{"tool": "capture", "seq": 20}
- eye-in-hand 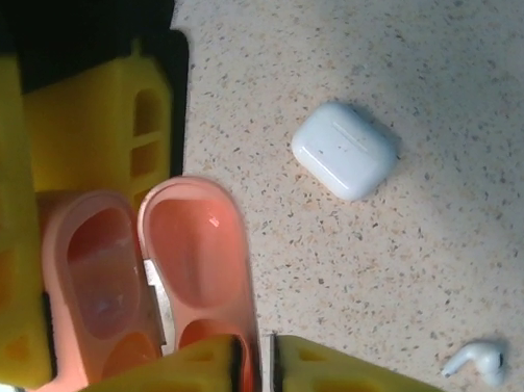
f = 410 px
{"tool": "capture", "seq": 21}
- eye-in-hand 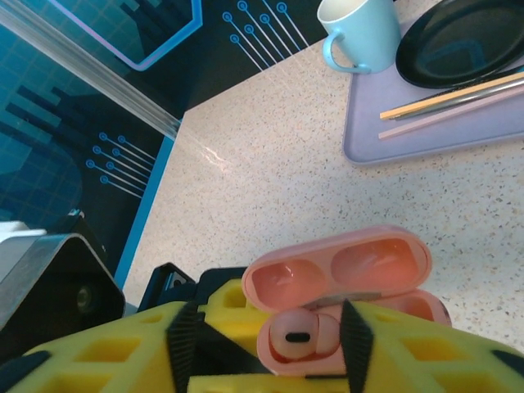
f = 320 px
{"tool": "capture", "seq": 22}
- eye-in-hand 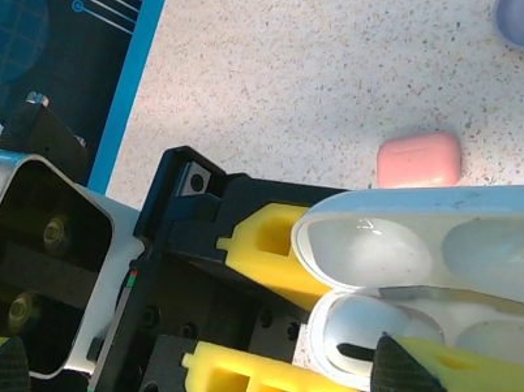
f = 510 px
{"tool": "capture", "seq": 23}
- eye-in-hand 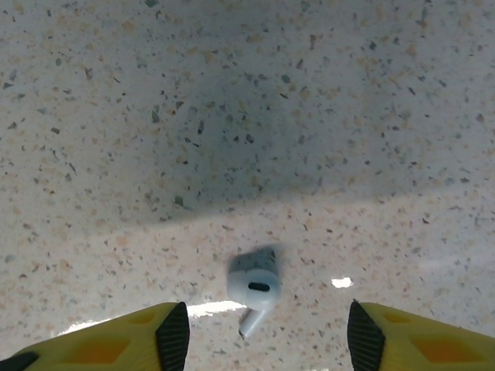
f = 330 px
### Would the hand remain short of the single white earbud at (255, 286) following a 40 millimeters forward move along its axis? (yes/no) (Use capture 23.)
No

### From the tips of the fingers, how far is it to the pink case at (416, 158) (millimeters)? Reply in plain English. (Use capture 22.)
The pink case at (416, 158) lies roughly 322 millimeters from the fingertips.

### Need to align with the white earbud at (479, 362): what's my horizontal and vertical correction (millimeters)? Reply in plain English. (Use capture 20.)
The gripper is lined up with the white earbud at (479, 362) once it moves 121 millimeters to the right and 100 millimeters down.

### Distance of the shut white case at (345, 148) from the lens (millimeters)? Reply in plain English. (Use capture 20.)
Relative to the camera, the shut white case at (345, 148) sits at a depth of 239 millimeters.

